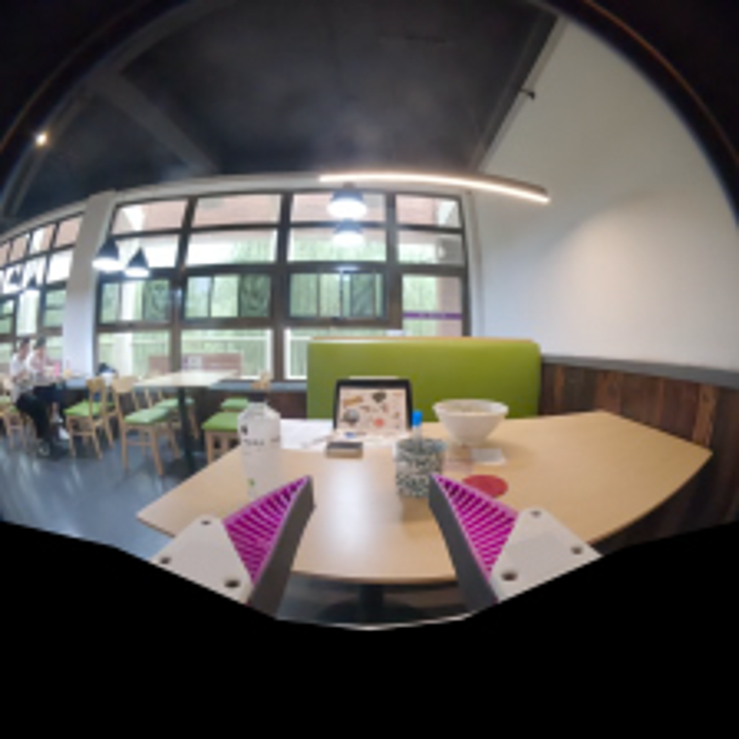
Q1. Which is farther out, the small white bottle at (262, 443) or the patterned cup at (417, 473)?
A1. The patterned cup

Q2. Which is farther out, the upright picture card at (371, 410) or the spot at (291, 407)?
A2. The spot at (291, 407)

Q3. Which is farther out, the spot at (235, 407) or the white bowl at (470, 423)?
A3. The spot at (235, 407)

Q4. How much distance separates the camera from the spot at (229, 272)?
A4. About 306.7 centimeters

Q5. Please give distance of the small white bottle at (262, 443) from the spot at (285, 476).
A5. About 16.6 centimeters

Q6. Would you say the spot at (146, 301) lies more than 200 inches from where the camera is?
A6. No

